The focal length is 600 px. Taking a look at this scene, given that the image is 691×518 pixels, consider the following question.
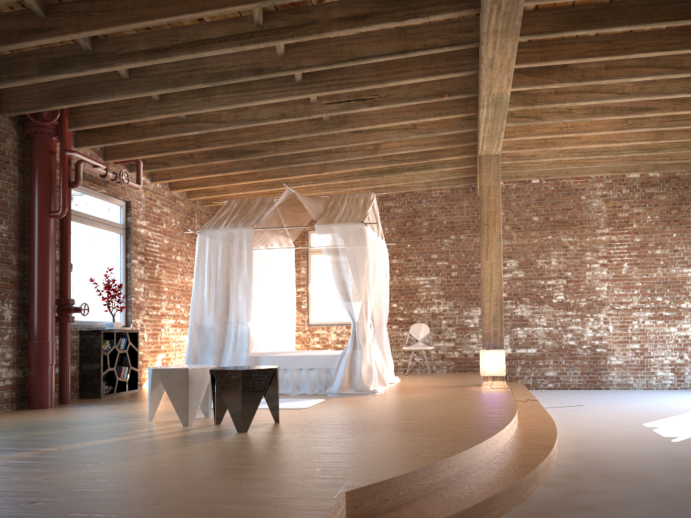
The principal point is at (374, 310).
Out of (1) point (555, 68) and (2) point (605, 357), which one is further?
(2) point (605, 357)

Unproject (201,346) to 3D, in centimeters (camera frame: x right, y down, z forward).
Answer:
(-222, 46, 762)

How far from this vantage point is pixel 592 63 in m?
6.36

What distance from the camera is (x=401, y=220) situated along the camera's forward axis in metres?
10.9

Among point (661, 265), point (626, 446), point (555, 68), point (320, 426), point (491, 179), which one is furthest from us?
point (661, 265)

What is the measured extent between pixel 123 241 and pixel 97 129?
67.2 inches

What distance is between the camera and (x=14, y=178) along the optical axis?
6.37m

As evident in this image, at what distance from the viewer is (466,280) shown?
10.6 metres

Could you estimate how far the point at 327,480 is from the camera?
3.08 meters

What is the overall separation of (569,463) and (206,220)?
8.29 metres

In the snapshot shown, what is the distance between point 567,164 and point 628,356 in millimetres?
3408

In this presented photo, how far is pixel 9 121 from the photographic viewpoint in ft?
20.7

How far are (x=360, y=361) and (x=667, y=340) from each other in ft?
19.2

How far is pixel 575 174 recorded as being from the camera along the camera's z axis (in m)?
10.3

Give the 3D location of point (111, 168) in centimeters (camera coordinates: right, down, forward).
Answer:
(-359, -193, 808)

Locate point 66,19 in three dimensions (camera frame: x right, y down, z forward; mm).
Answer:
(-2484, -2335, 4770)

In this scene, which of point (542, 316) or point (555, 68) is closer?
point (555, 68)

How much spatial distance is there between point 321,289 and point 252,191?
2231 millimetres

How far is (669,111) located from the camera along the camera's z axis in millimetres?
7335

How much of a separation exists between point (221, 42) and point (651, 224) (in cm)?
788

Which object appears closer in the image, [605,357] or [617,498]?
[617,498]

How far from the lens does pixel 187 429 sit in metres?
4.79

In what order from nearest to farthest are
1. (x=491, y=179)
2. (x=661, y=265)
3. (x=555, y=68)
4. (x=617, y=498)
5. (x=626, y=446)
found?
(x=617, y=498), (x=626, y=446), (x=555, y=68), (x=491, y=179), (x=661, y=265)
